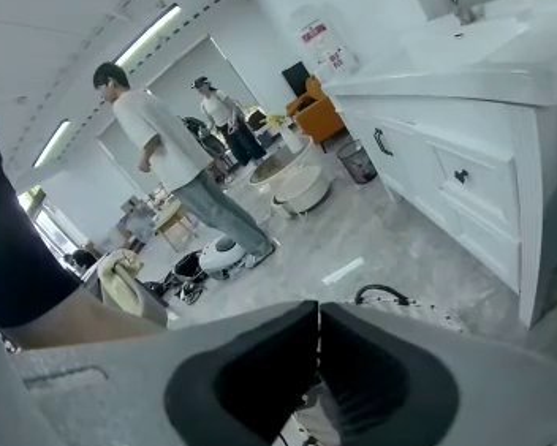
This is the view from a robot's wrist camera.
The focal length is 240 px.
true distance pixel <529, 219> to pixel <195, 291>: 2.3m
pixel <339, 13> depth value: 1.3m
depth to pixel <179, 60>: 3.9m
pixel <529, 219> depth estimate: 0.3m
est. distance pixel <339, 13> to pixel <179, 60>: 3.9m
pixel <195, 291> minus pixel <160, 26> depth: -0.3m
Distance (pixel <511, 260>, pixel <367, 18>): 1.4m
